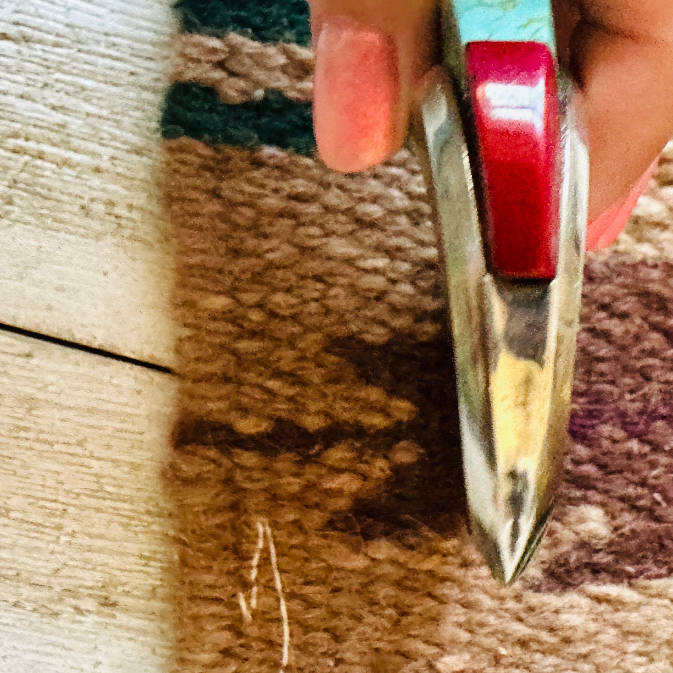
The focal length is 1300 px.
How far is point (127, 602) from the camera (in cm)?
13.0
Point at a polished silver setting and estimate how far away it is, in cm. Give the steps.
Position in the image: (508, 337)
Edges: (441, 71), (516, 578)
Span in pixels = √((516 − 441)² + (578 − 71)²) = 513 px
Real span ≈ 3.8 cm
Distance from the camera = focal length × real span ÷ span in pixels = 1300 × 3.8 ÷ 513 = 9.6 cm
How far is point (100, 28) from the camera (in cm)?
13.7
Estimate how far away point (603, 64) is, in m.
0.107
